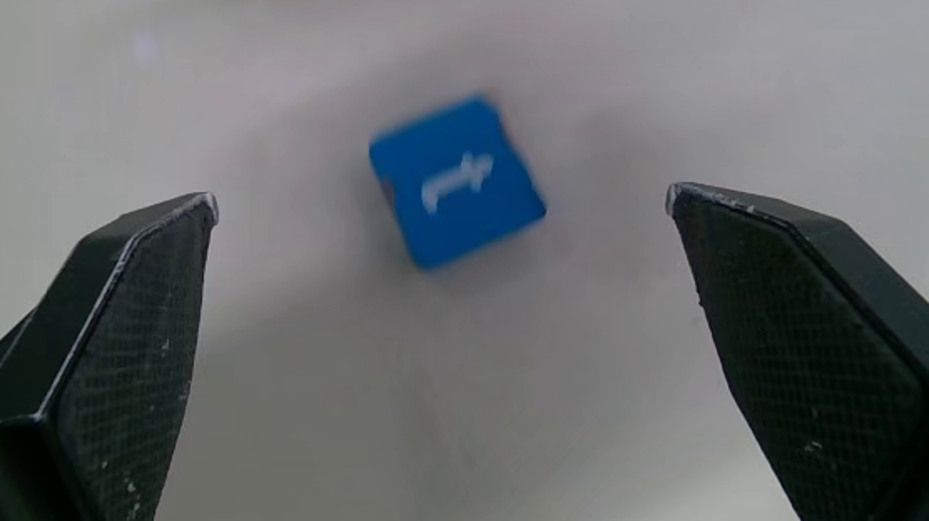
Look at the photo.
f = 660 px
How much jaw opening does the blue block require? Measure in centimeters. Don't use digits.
Three centimetres

